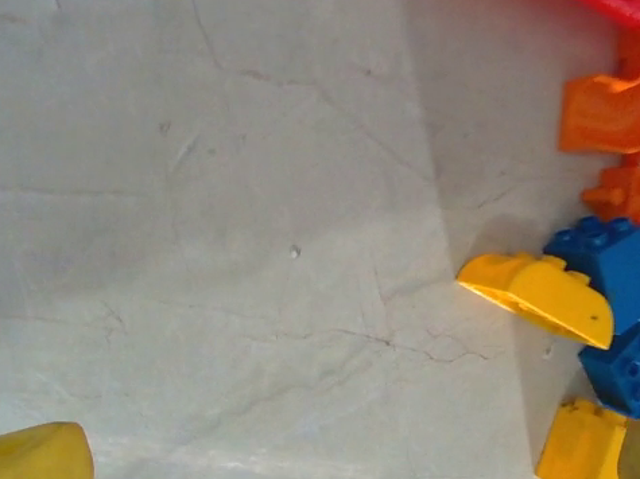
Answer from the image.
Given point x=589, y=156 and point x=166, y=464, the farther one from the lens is point x=589, y=156.
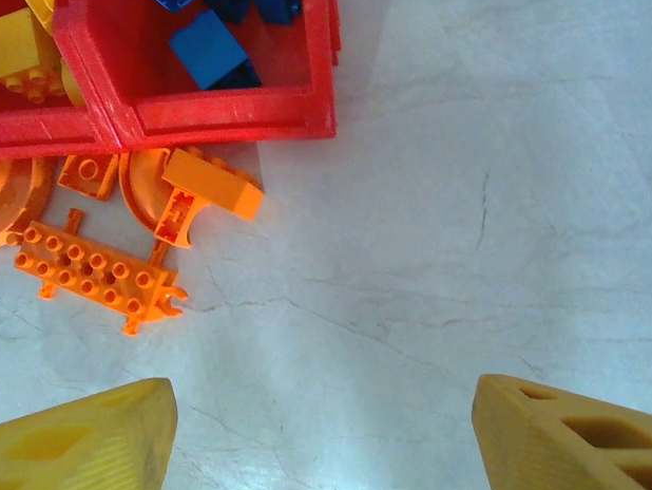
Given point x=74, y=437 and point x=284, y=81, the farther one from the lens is point x=284, y=81.
